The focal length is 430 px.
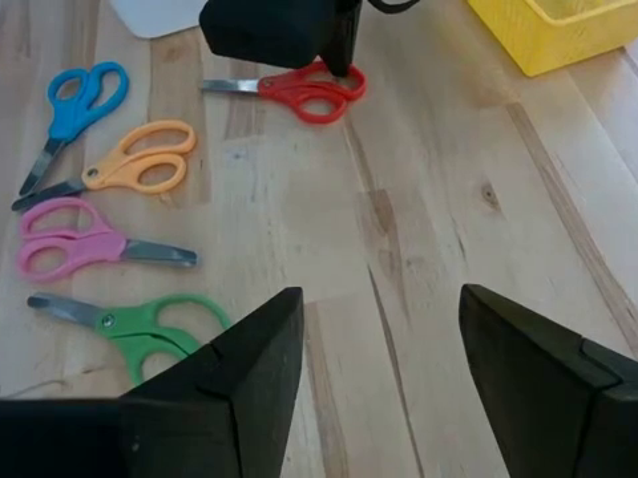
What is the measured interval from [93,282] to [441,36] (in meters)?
0.303

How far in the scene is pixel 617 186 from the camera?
0.255m

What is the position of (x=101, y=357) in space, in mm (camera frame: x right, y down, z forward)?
(-118, 65, 245)

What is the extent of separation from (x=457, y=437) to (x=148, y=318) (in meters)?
0.175

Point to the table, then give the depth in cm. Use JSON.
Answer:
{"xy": [366, 213], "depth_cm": 26.7}

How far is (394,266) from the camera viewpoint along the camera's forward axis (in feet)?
0.817

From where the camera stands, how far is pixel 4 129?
334 millimetres

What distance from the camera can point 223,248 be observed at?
0.877 ft

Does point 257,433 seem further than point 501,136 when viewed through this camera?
No

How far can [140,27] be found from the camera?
36.9 centimetres

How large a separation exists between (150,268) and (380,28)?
0.252 metres

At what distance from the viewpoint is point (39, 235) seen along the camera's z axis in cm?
28.2

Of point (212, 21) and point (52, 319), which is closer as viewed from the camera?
point (212, 21)

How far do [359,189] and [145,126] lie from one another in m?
0.160

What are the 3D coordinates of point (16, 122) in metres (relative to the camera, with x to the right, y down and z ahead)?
(-0.224, -0.087, 0.336)

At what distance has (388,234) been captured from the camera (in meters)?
0.259

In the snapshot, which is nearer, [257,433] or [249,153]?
[257,433]

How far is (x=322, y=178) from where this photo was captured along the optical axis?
283 millimetres
